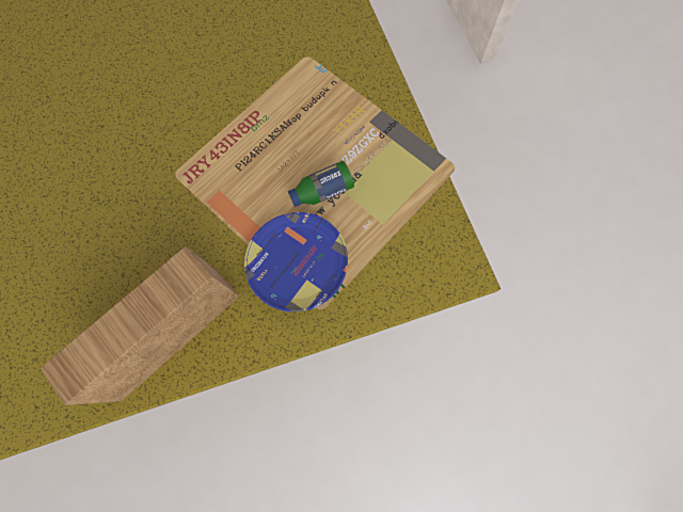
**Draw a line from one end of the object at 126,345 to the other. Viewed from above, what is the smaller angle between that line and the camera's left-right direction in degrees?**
43 degrees

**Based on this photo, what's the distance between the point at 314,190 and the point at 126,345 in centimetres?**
36cm

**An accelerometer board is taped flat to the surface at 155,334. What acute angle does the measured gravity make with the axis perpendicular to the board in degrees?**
89 degrees

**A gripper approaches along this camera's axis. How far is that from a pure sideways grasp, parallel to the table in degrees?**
73 degrees

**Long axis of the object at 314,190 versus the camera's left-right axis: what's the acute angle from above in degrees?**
25 degrees

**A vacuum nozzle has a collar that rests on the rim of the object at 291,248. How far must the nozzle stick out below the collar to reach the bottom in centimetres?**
1cm

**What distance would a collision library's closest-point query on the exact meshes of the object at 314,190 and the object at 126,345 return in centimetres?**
17cm

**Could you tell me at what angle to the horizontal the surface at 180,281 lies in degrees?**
0 degrees

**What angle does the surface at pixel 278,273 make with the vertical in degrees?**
90 degrees

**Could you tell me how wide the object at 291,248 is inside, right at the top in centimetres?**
17cm

